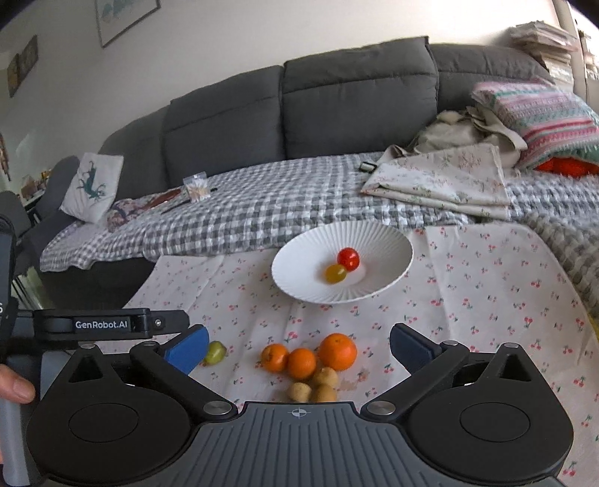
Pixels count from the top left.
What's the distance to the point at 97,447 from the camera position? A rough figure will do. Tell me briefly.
Depth: 3 cm.
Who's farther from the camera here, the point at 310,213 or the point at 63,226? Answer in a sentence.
It would be the point at 63,226.
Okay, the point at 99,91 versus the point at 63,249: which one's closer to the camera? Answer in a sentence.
It's the point at 63,249.
